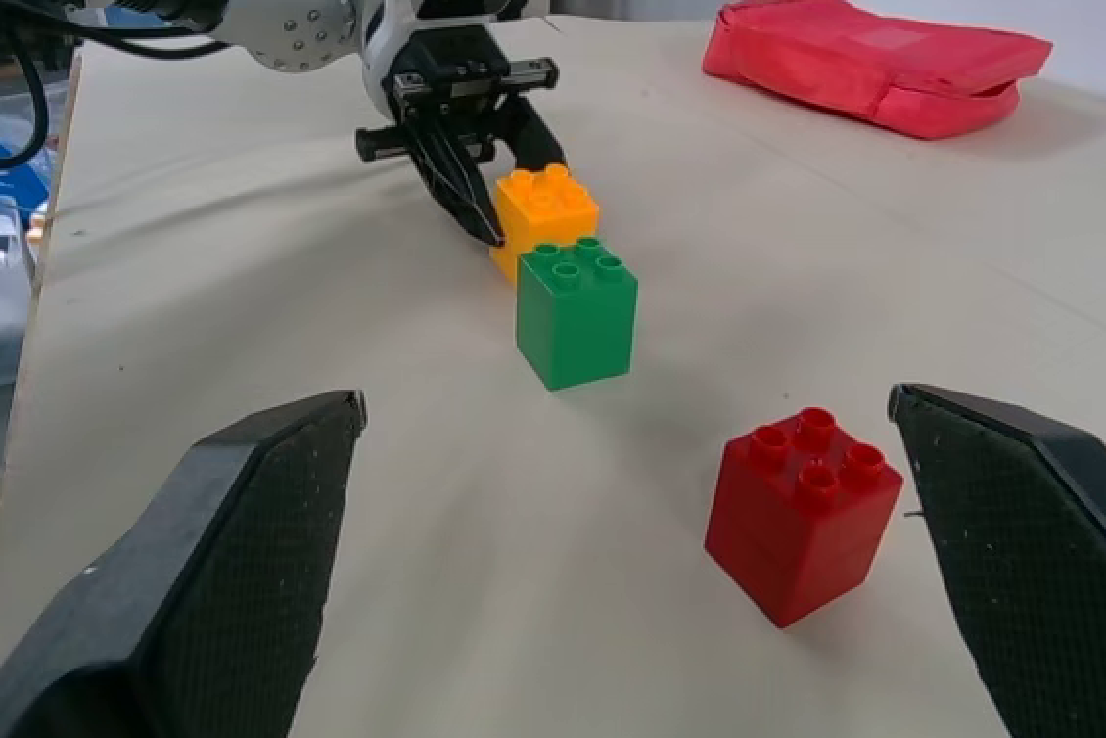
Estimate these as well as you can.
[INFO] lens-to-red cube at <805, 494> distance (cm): 17.6
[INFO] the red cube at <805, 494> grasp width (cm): 4.9
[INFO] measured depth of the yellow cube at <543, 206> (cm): 29.4
